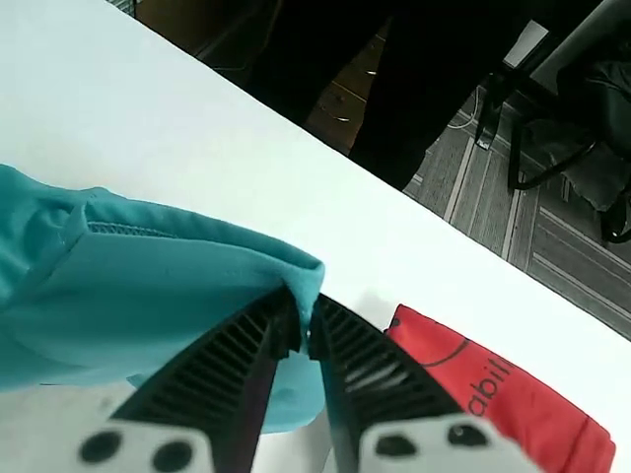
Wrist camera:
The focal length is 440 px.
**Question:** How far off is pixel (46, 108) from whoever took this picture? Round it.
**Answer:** 36 centimetres

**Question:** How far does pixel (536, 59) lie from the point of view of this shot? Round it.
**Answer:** 157 centimetres

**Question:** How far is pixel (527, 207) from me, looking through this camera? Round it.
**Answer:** 159 centimetres

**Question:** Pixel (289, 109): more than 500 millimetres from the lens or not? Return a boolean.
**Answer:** true

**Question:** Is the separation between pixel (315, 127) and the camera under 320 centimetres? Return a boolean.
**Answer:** true

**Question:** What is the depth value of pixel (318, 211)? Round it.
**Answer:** 41 centimetres

